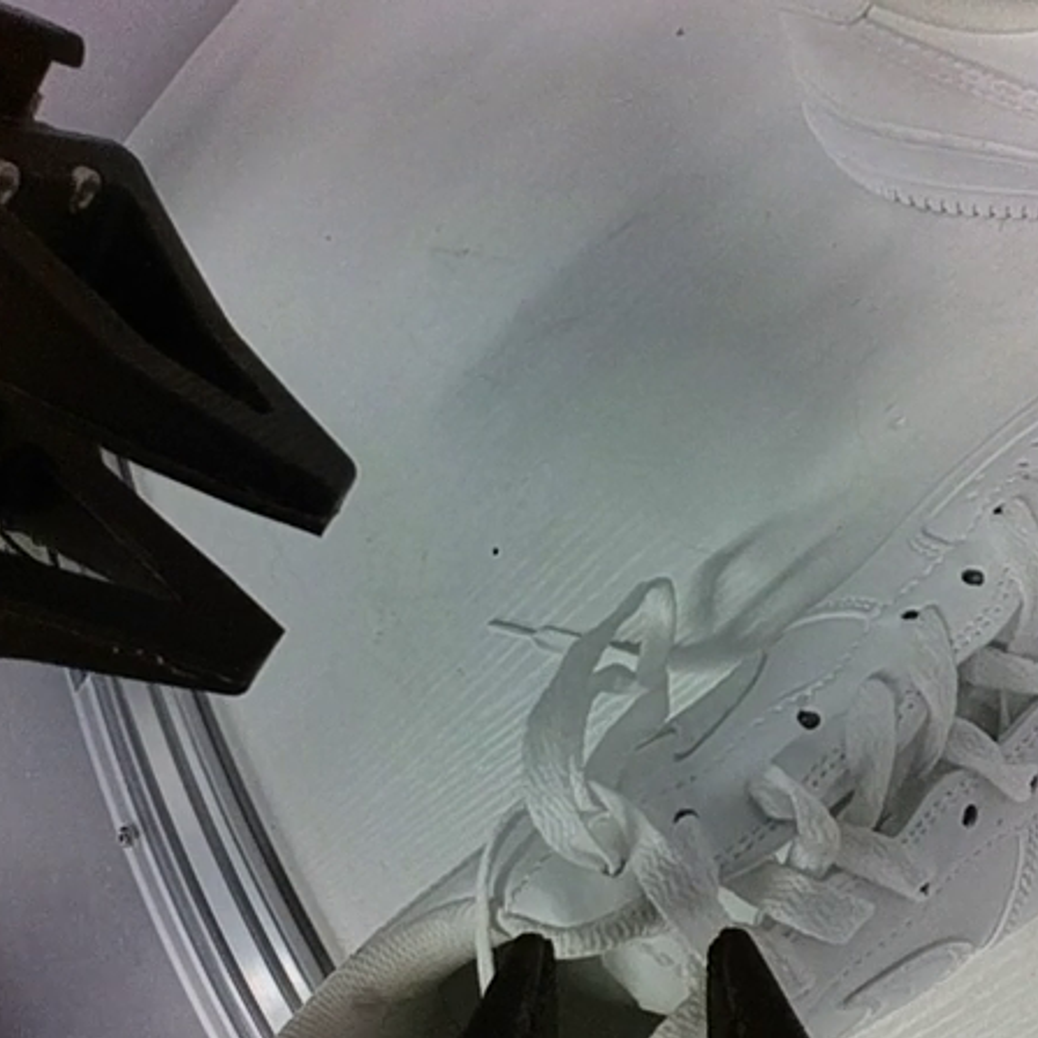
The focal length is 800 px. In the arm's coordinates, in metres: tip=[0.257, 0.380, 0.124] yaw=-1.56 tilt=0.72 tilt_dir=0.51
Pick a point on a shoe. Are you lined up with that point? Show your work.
Shoe: at (1013, 689)
Spot straight below the gripper: (693, 922)
Offset right in the picture ≈ 0.047 m
Offset up in the picture ≈ 0.032 m
Picture right, in the arm's axes = (cos(yaw), sin(yaw)) = (cos(-1.56), sin(-1.56)) = (0.011, -1.000)
Picture up, in the arm's axes = (-sin(yaw), cos(yaw)) = (1.000, 0.011)
Move = offset right × picture right + offset up × picture up = 0.047 × (0.011, -1.000) + 0.032 × (1.000, 0.011) = (0.033, -0.047) m
Goal = tip + move = (0.257, 0.380) + (0.033, -0.047) = (0.290, 0.333) m
Distance to move = √(0.033² + (-0.047)²) = 0.057 m
Lined up (within 0.02 m)? 0.057 ≥ 0.02, so no
